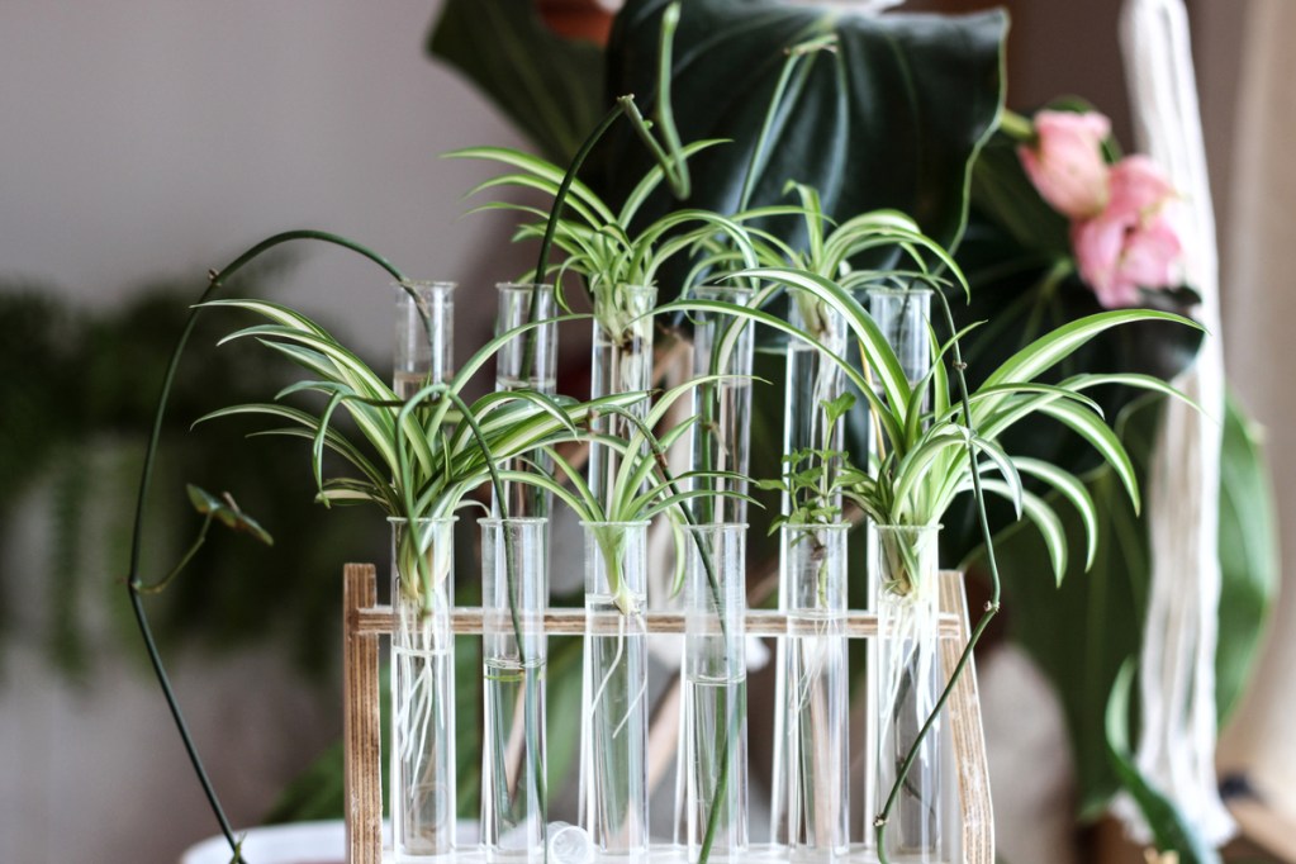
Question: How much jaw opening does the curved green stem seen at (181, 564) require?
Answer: 0.003 metres

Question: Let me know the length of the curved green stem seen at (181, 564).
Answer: 0.040 metres

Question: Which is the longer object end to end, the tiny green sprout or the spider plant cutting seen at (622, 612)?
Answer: the spider plant cutting

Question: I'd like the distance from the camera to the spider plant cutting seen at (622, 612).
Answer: 0.790 metres

